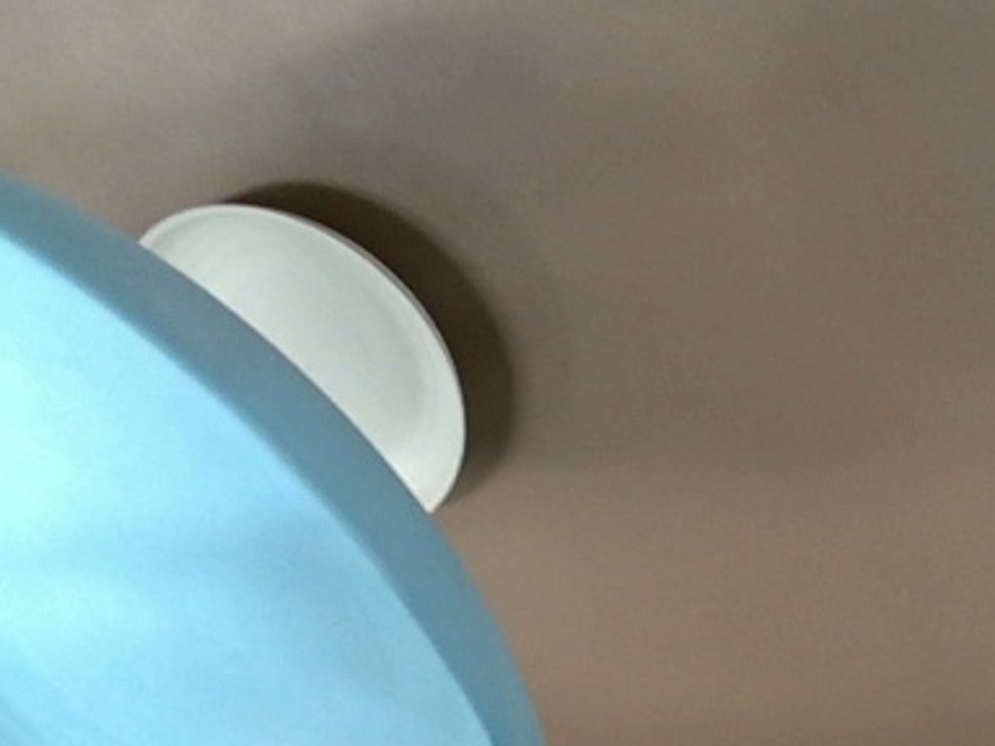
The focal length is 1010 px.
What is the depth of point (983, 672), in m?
0.524
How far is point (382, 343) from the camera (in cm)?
49.9
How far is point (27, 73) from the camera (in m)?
0.491
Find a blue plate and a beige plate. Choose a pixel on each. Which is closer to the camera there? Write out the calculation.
Blue plate: at (123, 630), depth ≈ 18.0 cm
Beige plate: at (330, 343), depth ≈ 50.9 cm
Depths: 18.0 < 50.9
Closer: blue plate
